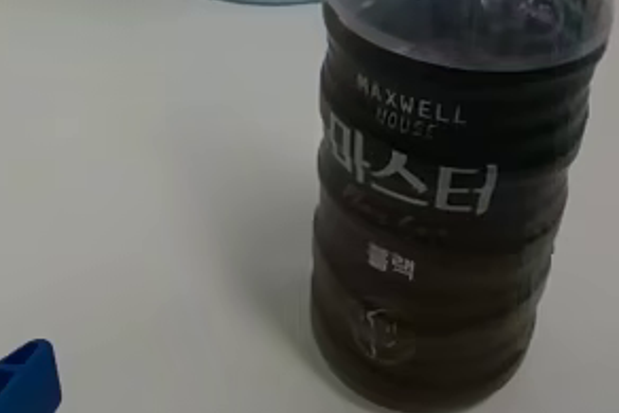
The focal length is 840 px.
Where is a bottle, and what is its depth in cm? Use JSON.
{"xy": [467, 26], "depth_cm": 17.5}
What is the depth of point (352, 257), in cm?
22.0
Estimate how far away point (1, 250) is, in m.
0.29
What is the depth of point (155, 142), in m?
0.34
